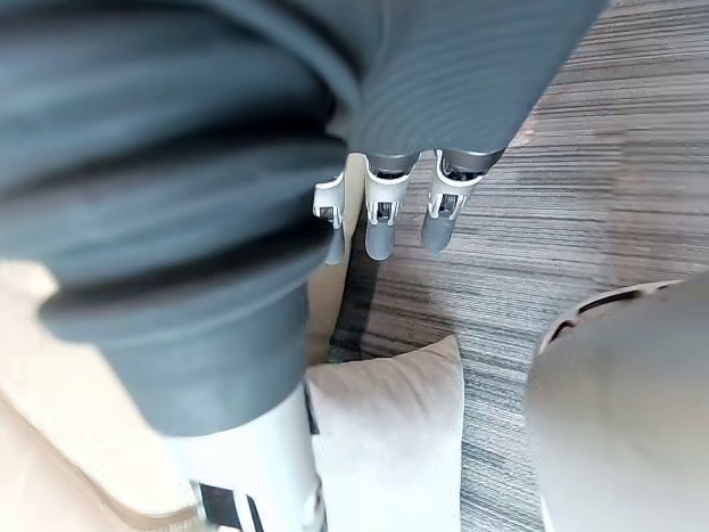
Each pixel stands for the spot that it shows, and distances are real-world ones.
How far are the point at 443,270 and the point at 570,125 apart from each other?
282 millimetres

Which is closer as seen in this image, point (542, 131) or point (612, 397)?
point (612, 397)

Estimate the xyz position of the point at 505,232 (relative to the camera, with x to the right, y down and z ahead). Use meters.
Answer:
(0.241, -0.052, 0.553)

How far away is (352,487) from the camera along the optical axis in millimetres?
395

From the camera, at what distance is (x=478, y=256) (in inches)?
22.46

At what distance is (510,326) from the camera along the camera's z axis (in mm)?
540

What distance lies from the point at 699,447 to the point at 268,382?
0.118 meters

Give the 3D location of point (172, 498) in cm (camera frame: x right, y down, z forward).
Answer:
(-20.8, 26.6, 37.8)

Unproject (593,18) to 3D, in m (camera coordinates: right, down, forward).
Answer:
(0.048, -0.050, 0.071)

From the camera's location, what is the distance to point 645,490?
0.320ft

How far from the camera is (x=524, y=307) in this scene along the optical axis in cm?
53.3

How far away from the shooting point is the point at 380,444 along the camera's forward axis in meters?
0.416

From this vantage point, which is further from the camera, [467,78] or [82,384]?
[82,384]

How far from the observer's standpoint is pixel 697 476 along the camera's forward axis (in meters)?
0.090

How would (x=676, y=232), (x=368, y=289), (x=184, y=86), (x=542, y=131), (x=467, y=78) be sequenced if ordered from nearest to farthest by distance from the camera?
(x=184, y=86) < (x=467, y=78) < (x=676, y=232) < (x=542, y=131) < (x=368, y=289)

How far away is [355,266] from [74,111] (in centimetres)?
64.1

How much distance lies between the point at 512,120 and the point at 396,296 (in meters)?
0.553

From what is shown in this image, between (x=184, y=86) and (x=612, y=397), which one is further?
(x=612, y=397)

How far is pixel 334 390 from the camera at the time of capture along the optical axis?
410 mm

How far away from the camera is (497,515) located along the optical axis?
52.7 cm

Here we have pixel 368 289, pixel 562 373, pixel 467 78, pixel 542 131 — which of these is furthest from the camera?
pixel 368 289

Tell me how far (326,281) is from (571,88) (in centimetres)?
47.3

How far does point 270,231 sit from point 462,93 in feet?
0.176
